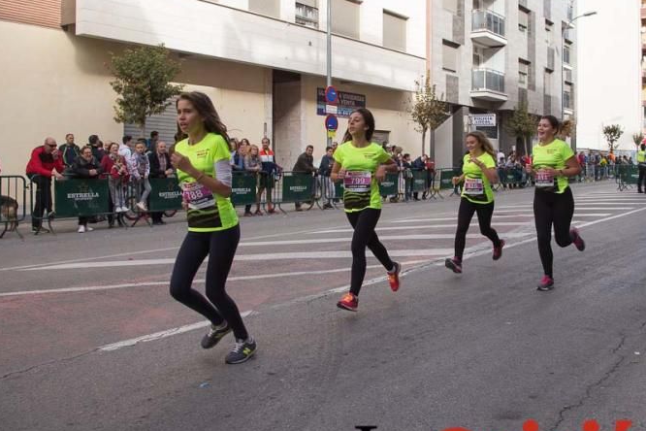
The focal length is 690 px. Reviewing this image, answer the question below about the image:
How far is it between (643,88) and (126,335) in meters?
75.5

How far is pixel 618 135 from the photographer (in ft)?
179

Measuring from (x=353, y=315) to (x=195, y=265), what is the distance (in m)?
1.77

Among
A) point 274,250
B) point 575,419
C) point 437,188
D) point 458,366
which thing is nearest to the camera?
point 575,419

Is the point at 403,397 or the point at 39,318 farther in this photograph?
the point at 39,318

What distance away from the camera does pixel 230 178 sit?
4.79 m

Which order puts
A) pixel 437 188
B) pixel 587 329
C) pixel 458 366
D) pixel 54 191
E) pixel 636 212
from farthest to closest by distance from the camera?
pixel 437 188, pixel 636 212, pixel 54 191, pixel 587 329, pixel 458 366

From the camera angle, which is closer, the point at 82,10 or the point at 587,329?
the point at 587,329

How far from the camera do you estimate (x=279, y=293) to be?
700cm

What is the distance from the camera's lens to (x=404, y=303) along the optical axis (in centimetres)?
649

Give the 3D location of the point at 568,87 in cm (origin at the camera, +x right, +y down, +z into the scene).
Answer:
(1855, -961, 5041)

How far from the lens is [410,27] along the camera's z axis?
31.8m

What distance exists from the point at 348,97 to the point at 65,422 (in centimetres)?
2595

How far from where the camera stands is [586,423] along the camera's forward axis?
3.57 metres

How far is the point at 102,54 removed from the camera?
20.2 meters

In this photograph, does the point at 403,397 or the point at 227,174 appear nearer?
the point at 403,397

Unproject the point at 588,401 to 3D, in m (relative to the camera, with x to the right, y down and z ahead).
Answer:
(1.50, 1.05, 3.86)

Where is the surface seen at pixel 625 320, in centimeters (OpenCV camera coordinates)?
(254, 89, 567)

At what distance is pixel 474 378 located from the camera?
4288mm

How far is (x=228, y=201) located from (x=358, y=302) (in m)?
2.03

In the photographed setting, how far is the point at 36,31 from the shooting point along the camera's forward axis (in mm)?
18799

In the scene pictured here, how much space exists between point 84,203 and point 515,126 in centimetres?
3022

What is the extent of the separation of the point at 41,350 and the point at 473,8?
3737 centimetres
